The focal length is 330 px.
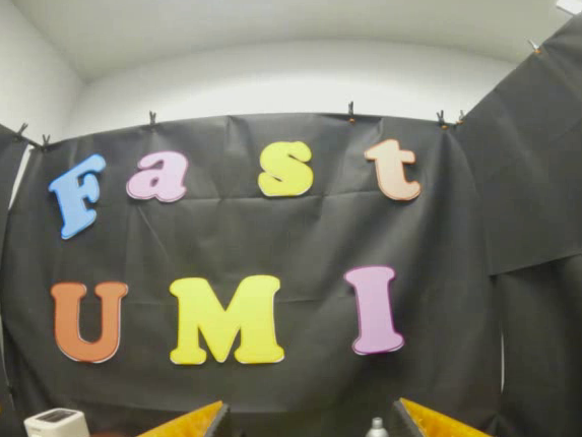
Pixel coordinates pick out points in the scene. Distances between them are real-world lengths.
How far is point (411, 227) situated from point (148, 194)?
0.916 metres

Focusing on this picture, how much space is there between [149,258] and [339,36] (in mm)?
2084

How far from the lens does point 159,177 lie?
1.135m

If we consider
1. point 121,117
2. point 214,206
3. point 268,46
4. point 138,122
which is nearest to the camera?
point 214,206

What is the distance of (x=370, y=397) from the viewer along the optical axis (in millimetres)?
818

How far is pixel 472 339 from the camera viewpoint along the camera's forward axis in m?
0.862

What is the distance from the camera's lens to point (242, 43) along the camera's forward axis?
1.988 metres

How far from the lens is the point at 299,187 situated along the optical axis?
1118mm

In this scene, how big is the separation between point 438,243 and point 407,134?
52.2cm

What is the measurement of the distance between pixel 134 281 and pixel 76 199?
484 millimetres

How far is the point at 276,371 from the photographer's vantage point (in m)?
0.858

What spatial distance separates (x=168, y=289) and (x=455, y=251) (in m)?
0.955

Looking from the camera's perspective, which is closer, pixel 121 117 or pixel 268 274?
pixel 268 274

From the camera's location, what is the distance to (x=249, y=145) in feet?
3.924

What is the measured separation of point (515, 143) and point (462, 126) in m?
0.352

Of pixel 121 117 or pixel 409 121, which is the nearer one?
pixel 409 121

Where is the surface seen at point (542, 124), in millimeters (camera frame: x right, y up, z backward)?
(755, 383, -752)

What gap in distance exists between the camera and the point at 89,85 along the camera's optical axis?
74.91 inches

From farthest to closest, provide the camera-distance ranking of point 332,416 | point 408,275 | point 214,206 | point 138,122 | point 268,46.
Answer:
point 268,46 > point 138,122 > point 214,206 > point 408,275 > point 332,416

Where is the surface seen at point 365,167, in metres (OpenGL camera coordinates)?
(0.261, 0.215, -1.152)

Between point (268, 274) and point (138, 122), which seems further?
point (138, 122)

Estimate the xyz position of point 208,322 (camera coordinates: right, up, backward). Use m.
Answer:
(-0.252, -0.347, -0.923)

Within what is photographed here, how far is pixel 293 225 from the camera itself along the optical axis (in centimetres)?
106.7
